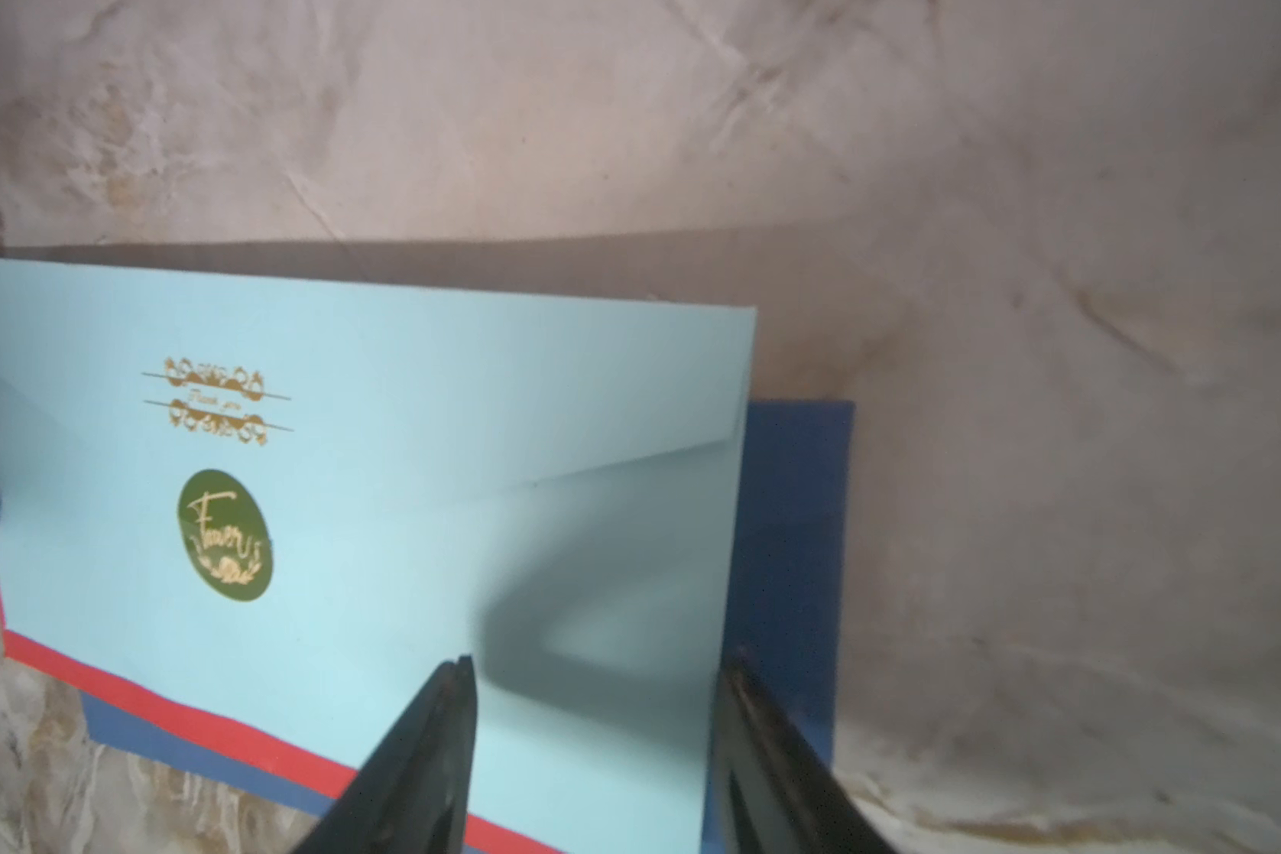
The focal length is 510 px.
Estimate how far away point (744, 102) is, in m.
0.08
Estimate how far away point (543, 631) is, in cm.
10.0
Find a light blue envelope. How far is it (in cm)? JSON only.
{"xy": [477, 457], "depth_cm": 9.6}
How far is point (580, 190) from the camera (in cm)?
9.0
